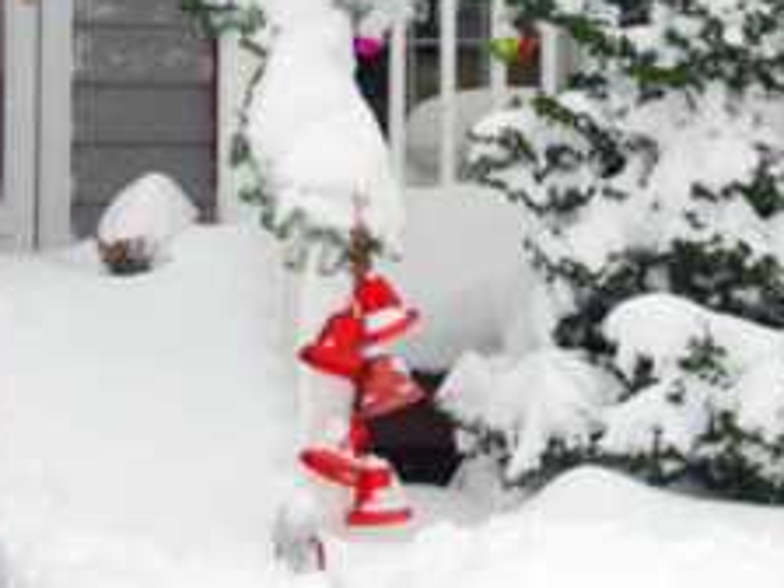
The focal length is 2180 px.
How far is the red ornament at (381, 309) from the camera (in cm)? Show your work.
Opposite edges: (377, 272), (377, 345)
Real size: about 14.0 cm
Size in pixels = 345 - 272 = 73 px
Depth = focal length * real size / size in pixels = 2180 * 14.0 / 73 = 418.1 cm
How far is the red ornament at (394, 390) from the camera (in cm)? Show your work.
Opposite edges: (356, 391), (423, 391)
Real size: about 12.9 cm
Size in pixels = 423 - 356 = 67 px
Depth = focal length * real size / size in pixels = 2180 * 12.9 / 67 = 419.7 cm
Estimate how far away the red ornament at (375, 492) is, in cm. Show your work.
Opposite edges: (377, 456), (377, 529)
Real size: about 13.8 cm
Size in pixels = 529 - 456 = 73 px
Depth = focal length * real size / size in pixels = 2180 * 13.8 / 73 = 412.1 cm
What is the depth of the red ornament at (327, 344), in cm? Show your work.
Opposite edges: (347, 308), (348, 380)
Real size: about 13.6 cm
Size in pixels = sqrt((348 - 347)^2 + (380 - 308)^2) = 72 px
Depth = focal length * real size / size in pixels = 2180 * 13.6 / 72 = 411.8 cm
